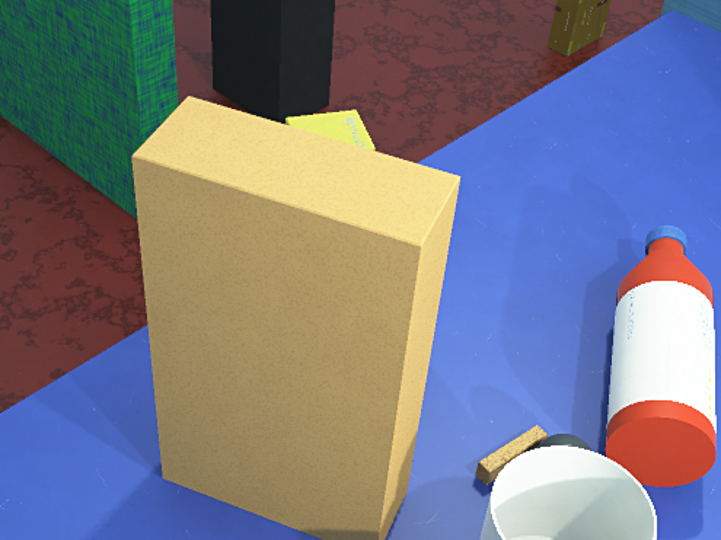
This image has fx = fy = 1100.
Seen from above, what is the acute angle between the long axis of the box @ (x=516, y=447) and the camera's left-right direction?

about 39°

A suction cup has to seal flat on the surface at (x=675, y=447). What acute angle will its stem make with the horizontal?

about 0°

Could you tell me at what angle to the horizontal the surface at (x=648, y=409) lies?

about 26°

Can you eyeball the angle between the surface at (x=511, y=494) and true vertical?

about 0°

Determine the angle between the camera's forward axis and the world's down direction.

about 48°

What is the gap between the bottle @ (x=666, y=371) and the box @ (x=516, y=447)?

about 38 mm

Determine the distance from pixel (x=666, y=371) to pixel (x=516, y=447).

about 107 mm

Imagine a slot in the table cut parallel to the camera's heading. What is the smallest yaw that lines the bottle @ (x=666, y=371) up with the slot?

about 8°

